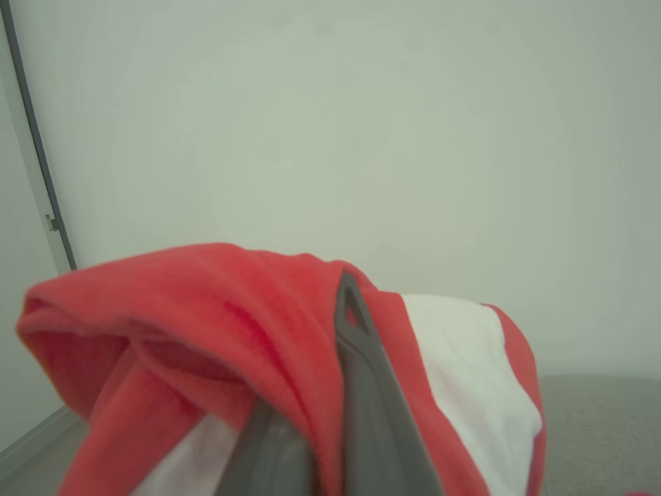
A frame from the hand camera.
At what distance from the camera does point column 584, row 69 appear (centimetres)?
About 38 centimetres

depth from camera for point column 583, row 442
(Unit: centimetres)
About 32 centimetres

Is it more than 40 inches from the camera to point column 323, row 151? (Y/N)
N

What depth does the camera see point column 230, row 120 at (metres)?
About 0.56 metres

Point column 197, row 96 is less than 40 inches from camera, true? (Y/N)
Y

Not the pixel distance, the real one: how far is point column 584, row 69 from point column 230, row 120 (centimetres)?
About 49 centimetres

